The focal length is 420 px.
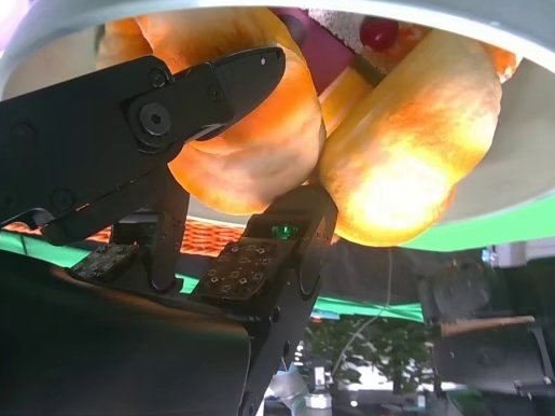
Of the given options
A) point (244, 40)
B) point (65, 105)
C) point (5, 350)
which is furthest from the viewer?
point (244, 40)

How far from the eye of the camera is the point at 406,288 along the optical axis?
1.001 meters

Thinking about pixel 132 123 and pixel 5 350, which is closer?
pixel 5 350

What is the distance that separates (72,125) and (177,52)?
4.6 cm

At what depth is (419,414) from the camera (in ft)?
17.247

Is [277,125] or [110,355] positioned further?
[277,125]

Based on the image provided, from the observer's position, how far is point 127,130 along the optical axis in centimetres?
7.7

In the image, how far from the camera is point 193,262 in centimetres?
88.7

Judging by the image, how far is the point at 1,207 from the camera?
0.208 ft

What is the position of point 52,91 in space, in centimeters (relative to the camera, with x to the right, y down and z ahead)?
(-3.8, -2.0, 6.9)

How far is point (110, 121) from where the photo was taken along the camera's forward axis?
0.246 feet

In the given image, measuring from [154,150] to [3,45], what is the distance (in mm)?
187

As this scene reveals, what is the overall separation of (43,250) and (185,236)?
0.460 meters

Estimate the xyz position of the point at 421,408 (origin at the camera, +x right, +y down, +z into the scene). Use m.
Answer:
(1.820, 2.540, 5.280)

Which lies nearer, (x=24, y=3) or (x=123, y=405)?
(x=123, y=405)

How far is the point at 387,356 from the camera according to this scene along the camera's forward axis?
356.4cm

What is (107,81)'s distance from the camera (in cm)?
7.5

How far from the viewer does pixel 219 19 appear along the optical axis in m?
0.105

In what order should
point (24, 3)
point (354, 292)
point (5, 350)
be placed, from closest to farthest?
1. point (5, 350)
2. point (24, 3)
3. point (354, 292)

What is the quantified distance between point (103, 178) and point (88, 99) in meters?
0.014

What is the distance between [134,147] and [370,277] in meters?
0.945

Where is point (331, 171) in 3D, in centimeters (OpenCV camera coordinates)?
(1.7, -1.2, 13.6)
